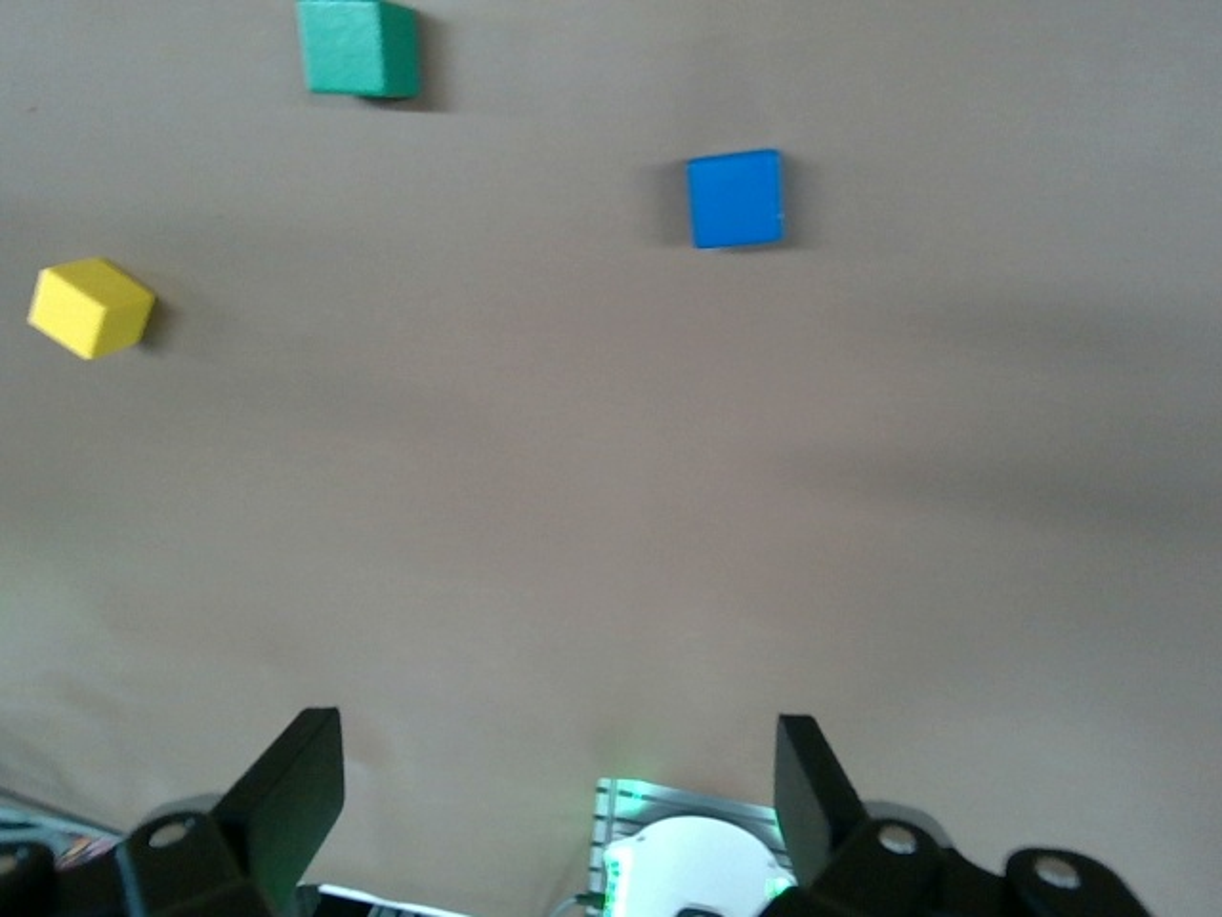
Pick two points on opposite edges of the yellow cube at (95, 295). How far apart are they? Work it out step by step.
Physical size ~ 6.9 cm
Opposite edges: (64, 344), (115, 266)
Size in the image = sqrt((115 - 64)**2 + (344 - 266)**2) = 93 px
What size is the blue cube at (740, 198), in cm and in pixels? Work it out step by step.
Physical size ~ 5.1 cm
Opposite edges: (689, 203), (781, 195)
Size in the image = sqrt((781 - 689)**2 + (203 - 195)**2) = 92 px
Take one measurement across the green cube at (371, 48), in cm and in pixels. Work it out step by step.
Physical size ~ 6.6 cm
Opposite edges: (302, 48), (417, 48)
Size in the image = 417 - 302 = 115 px
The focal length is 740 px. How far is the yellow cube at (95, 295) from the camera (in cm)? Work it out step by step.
Depth = focal length * physical size / size in the image = 740 * 6.9 / 93 = 54.9 cm
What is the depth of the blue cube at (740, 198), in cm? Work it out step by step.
Depth = focal length * physical size / size in the image = 740 * 5.1 / 92 = 41.0 cm
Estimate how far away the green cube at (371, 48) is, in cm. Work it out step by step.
Depth = focal length * physical size / size in the image = 740 * 6.6 / 115 = 42.5 cm
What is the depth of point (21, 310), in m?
0.589
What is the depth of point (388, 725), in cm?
71.6
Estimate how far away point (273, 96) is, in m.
0.485
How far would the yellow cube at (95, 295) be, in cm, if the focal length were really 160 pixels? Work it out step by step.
Depth = focal length * physical size / size in the image = 160 * 6.9 / 93 = 11.9 cm
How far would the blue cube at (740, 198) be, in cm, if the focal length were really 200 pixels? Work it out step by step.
Depth = focal length * physical size / size in the image = 200 * 5.1 / 92 = 11.1 cm
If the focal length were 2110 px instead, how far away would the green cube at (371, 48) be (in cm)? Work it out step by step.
Depth = focal length * physical size / size in the image = 2110 * 6.6 / 115 = 121.1 cm
